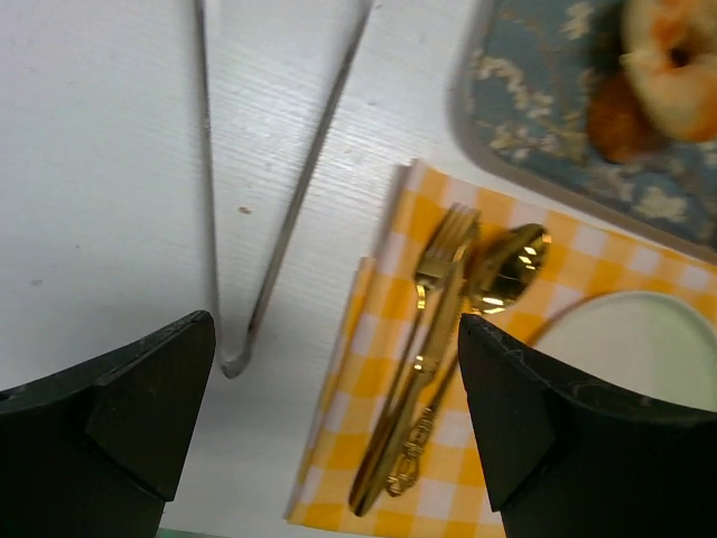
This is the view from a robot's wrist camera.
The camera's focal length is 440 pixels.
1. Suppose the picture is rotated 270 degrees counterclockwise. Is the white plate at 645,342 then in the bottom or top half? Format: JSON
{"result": "bottom"}
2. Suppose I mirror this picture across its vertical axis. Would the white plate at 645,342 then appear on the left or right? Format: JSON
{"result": "left"}
